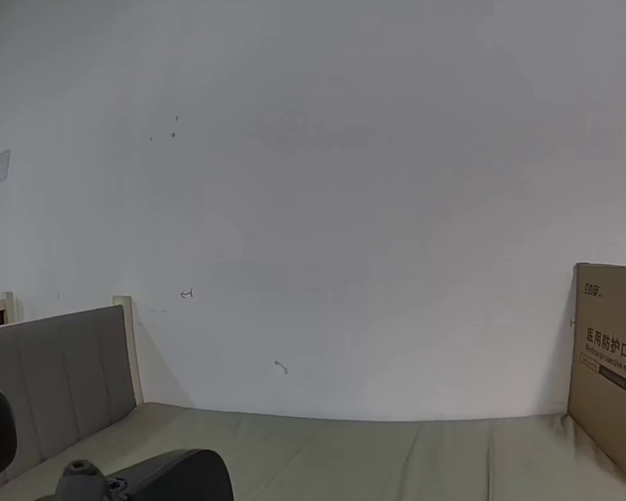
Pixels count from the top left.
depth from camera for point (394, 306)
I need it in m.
1.046m

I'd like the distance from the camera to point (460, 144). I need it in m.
1.007m

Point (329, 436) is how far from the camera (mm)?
952mm

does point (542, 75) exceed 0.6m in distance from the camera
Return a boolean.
True

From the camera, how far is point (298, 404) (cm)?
111.1cm

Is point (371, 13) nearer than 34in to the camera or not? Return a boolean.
False

